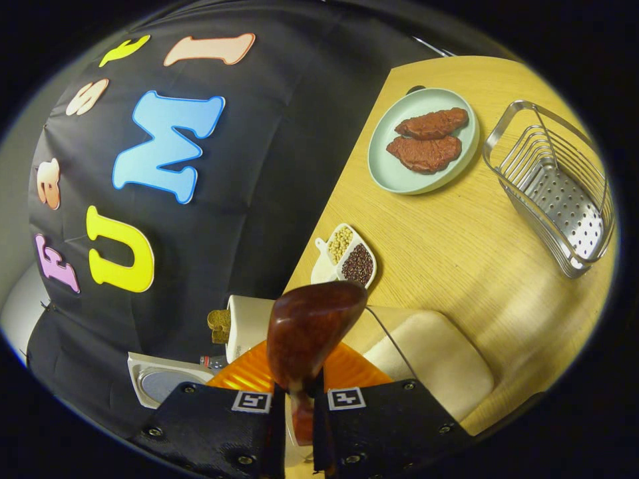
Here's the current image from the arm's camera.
Measure the straight-line distance from the wooden spoon at pixel (313, 329) to the spot at (415, 304). 208 millimeters
How far away does the wooden spoon at pixel (313, 329) sit from the point where this was shot? 66 millimeters
Give the depth of the spot at (301, 396) relative to the camera. 76 millimeters
